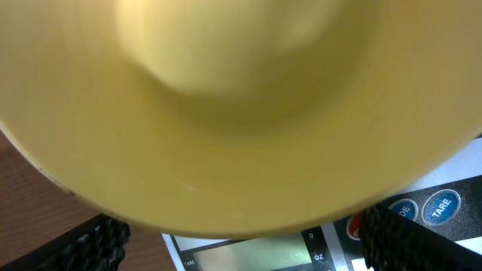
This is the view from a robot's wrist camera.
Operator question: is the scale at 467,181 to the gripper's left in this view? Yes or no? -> No.
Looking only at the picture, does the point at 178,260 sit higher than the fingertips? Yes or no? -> No.
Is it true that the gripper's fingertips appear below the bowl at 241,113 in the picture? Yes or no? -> Yes.
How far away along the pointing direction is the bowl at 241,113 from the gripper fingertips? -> 0.4 in along the approach axis.
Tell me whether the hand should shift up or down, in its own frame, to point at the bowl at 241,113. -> It's up.
